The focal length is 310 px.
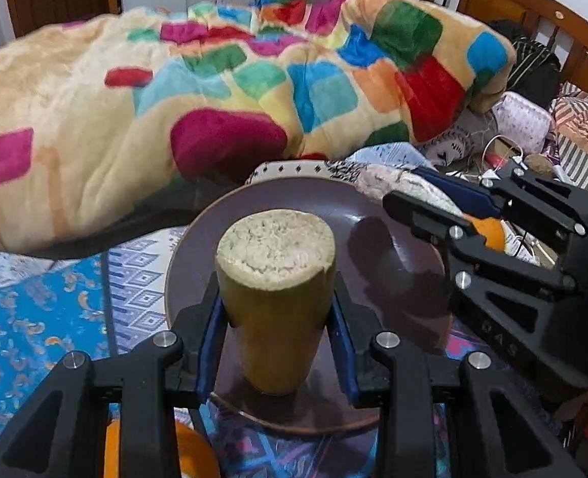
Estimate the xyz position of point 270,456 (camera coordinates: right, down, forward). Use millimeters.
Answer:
(-12, 130, 151)

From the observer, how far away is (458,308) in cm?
11.0

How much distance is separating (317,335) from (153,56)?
2.064ft

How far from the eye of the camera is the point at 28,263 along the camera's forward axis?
10.49 inches

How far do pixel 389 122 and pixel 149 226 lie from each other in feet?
1.316

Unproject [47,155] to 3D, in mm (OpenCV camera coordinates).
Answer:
(-330, -101, 310)

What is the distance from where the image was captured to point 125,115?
365mm

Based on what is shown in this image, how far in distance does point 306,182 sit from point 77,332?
219 millimetres

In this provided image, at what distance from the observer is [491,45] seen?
41.7cm

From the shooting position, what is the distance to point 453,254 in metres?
0.124

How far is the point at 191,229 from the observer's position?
0.220m

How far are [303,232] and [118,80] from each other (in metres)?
0.476

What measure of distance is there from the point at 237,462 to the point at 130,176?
12.58 inches

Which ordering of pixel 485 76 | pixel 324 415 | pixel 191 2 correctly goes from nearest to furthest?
pixel 324 415
pixel 485 76
pixel 191 2

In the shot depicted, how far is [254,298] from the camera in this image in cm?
8.4

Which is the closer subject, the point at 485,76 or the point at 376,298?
the point at 376,298

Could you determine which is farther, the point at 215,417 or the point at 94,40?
the point at 94,40

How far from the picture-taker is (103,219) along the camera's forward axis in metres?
0.335

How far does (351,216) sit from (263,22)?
2.615ft

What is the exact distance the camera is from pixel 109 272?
0.212 metres

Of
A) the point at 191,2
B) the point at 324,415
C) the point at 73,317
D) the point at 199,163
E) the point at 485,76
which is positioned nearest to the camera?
the point at 324,415

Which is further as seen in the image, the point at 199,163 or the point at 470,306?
the point at 199,163

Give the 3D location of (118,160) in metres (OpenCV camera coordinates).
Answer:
(-0.214, -0.091, 0.329)
